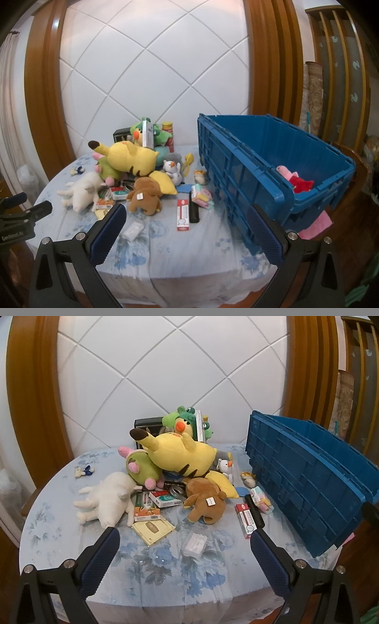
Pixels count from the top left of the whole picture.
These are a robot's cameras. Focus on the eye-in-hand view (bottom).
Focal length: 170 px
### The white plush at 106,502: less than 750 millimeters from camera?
yes

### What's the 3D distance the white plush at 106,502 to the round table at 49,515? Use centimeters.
32.8 centimeters

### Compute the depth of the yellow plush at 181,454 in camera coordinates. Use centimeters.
50.1 centimeters

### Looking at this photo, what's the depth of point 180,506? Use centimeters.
57.1 centimeters

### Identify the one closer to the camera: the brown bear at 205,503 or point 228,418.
the brown bear at 205,503

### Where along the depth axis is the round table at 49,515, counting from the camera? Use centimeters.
47.0 centimeters

